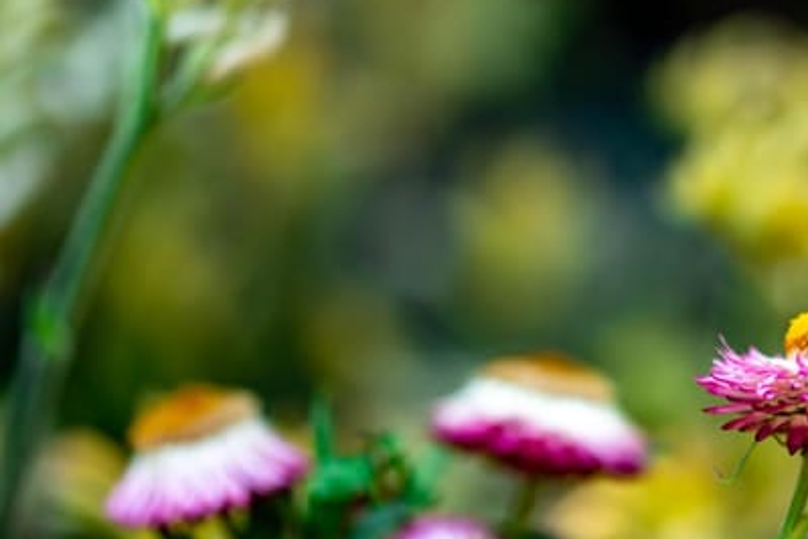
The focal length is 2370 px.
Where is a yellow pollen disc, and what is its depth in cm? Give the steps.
Position in the image: (551, 375)
Opposite edges: (482, 367), (612, 388)
Apparent size = √((612 − 482)² + (388 − 367)²) = 132 px
True size ≈ 2.4 cm
Depth = focal length × true size / apparent size = 2370 × 2.4 / 132 = 43.1 cm
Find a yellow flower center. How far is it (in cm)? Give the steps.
Position in the image: (191, 416)
Opposite edges: (130, 432), (254, 398)
Apparent size = √((254 − 130)² + (432 − 398)²) = 129 px
True size ≈ 2.2 cm
Depth = focal length × true size / apparent size = 2370 × 2.2 / 129 = 40.4 cm
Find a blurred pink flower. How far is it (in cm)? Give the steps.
Position in the image: (541, 420)
Opposite edges: (442, 402), (644, 440)
Apparent size = √((644 − 442)² + (440 − 402)²) = 206 px
True size ≈ 3.6 cm
Depth = focal length × true size / apparent size = 2370 × 3.6 / 206 = 41.4 cm
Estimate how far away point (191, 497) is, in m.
0.387
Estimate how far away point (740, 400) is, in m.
0.331
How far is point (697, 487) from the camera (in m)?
0.532
